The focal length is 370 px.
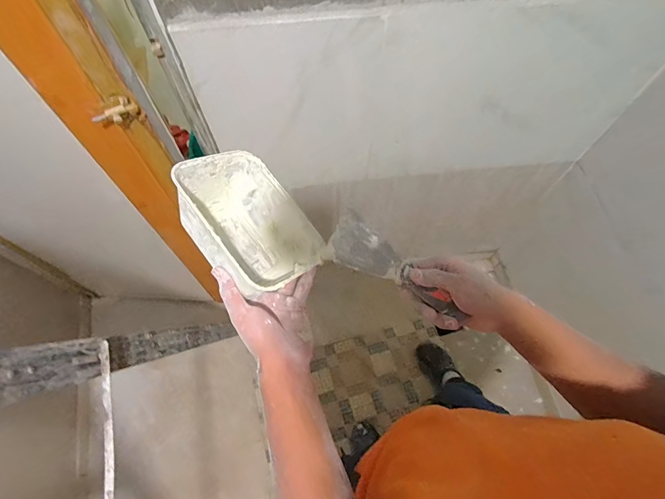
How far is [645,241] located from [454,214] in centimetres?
55.5

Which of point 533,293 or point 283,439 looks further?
point 533,293

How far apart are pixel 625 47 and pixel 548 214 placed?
1.824 feet

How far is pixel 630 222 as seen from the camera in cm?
106.6

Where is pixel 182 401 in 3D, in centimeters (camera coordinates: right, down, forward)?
(-53.8, 54.5, 133.5)

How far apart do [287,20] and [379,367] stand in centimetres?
120.2

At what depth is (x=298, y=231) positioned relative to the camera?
1.518 feet

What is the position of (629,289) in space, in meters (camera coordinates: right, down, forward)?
(0.993, 0.133, 1.243)

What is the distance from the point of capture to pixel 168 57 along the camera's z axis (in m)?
0.66

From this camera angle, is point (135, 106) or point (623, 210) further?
point (623, 210)

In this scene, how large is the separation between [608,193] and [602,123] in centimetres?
21.4

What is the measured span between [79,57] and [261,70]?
0.27 meters

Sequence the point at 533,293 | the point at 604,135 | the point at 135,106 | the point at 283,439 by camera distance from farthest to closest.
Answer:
1. the point at 533,293
2. the point at 604,135
3. the point at 135,106
4. the point at 283,439

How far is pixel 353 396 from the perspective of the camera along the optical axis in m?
1.39

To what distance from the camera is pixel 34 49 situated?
51.1 centimetres

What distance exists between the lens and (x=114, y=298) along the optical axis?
1590mm

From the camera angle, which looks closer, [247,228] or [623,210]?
[247,228]

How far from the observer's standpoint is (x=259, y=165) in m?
0.47

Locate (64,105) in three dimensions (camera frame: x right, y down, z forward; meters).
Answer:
(-0.428, -0.230, 0.594)

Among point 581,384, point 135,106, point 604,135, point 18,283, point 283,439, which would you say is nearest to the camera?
point 283,439

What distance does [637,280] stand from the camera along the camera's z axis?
120.0 centimetres

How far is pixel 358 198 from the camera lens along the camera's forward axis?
1132mm

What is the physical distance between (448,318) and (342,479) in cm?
21.6
